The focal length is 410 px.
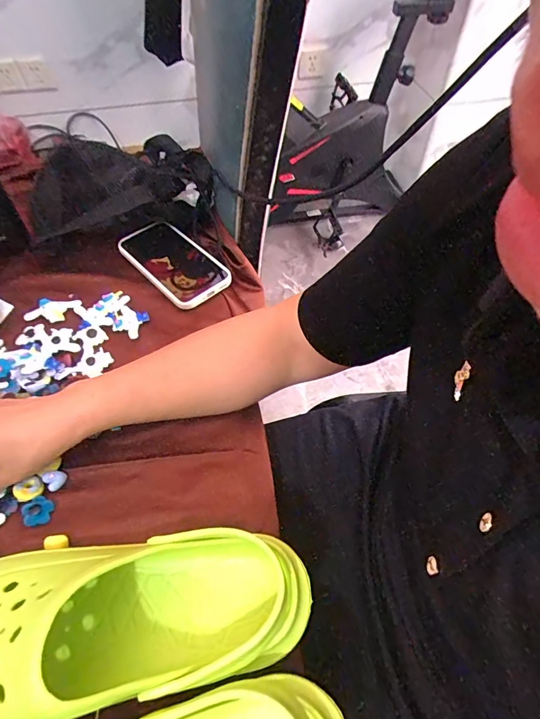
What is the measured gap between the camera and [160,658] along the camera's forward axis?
29.2 cm

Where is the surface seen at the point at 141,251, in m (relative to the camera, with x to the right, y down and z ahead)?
(-0.188, -0.158, 0.605)

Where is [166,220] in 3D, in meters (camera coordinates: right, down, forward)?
(-0.143, -0.193, 0.573)

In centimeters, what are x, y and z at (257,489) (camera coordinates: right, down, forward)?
(-1.2, 12.2, 39.0)

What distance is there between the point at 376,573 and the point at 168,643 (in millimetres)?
181

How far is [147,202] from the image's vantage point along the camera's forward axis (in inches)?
21.79

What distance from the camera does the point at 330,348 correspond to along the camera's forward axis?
1.318ft

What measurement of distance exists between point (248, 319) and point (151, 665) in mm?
295

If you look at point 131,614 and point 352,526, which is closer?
point 131,614

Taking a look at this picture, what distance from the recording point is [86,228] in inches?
22.44

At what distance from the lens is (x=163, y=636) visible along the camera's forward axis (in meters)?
0.30

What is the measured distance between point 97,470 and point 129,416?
0.07m

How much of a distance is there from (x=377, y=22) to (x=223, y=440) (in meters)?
1.63

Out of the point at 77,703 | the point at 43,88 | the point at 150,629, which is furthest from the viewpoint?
the point at 43,88

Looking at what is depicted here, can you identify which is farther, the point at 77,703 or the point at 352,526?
the point at 352,526

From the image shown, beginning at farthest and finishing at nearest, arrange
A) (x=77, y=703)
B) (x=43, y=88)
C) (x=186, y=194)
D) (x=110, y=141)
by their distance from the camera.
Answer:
(x=110, y=141)
(x=43, y=88)
(x=186, y=194)
(x=77, y=703)

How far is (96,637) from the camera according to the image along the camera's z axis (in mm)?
303

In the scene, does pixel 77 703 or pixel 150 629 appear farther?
pixel 150 629

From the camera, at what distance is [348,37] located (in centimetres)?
135.7

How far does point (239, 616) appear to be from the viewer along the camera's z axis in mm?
308

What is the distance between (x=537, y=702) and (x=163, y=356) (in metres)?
0.38

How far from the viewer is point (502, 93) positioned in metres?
1.42

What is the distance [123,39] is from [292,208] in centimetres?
71.1
